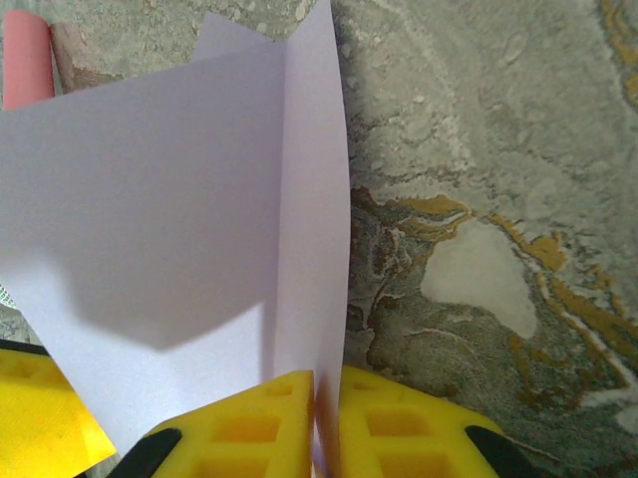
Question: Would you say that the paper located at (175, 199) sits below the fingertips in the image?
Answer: No.

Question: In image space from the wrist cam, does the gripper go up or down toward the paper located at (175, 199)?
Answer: Up.

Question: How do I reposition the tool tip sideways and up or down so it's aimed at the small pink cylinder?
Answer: Left: 0.175 m, then up: 0.063 m.

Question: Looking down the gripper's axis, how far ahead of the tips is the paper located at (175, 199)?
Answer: About 0.028 m.

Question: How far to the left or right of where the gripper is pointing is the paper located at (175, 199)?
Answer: Left: 0.039 m.

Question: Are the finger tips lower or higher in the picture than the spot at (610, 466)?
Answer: Higher.

